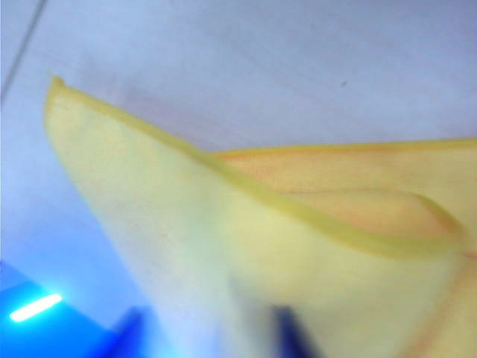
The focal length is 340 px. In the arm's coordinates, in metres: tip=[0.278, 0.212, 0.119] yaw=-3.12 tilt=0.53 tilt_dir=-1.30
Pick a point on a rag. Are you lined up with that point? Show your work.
Rag: at (246, 246)
Spot straight below the gripper: (250, 242)
Gap right in the image ≈ -0.002 m
Gap up in the image ≈ -0.003 m
Image right, in the arm's axes = (cos(yaw), sin(yaw)) = (cos(-3.12), sin(-3.12)) = (-1.000, -0.022)
Image up, in the arm's axes = (-sin(yaw), cos(yaw)) = (0.022, -1.000)
Move = gap right · image right + gap up · image up = -0.002 · (-1.000, -0.022) + (-0.003) · (0.022, -1.000) = (0.002, 0.003) m
Goal = tip + move = (0.278, 0.212) + (0.002, 0.003) = (0.280, 0.215) m
Distance to move = √(0.002² + 0.003²) = 0.004 m
Lined up (within 0.02 m)? 0.004 < 0.02, so yes
